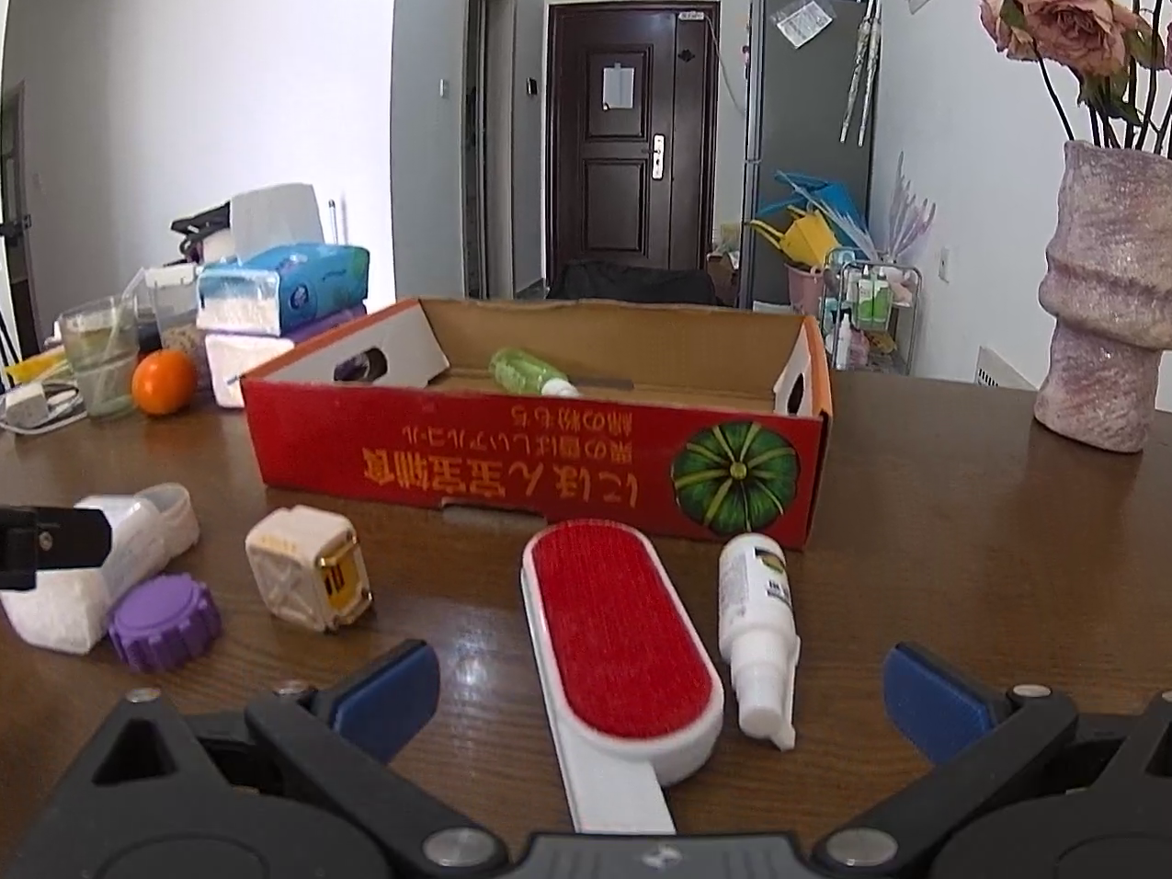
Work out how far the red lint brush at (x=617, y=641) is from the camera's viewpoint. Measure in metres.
0.225 metres.
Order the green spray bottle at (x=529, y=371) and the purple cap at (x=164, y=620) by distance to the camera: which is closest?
The purple cap.
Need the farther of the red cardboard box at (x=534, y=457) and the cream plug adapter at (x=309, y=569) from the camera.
The red cardboard box.
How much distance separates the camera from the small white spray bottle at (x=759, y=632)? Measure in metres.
0.238 metres.
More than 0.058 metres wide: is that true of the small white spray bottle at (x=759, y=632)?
No.
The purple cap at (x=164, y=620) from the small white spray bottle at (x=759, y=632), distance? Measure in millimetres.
246 millimetres.
